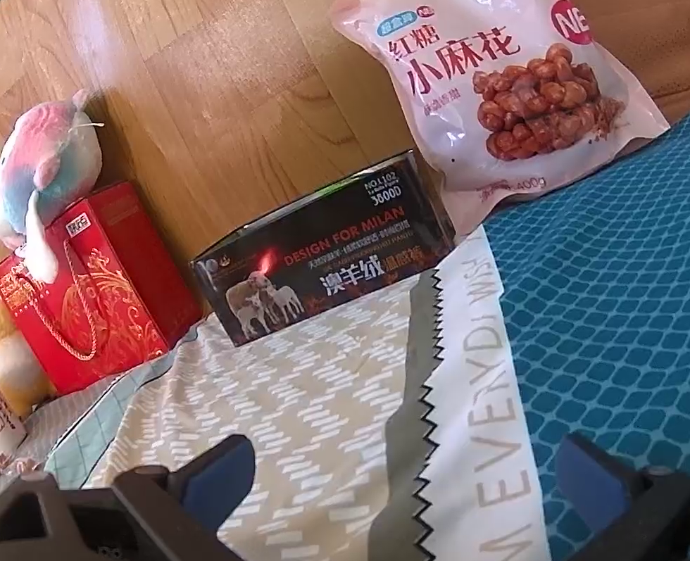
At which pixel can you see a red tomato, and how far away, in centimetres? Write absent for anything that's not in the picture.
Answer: absent
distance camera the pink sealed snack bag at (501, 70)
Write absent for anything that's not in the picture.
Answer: 37.7 cm
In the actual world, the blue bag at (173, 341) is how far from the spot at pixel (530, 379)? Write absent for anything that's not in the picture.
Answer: absent
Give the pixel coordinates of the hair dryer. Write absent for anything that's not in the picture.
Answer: absent
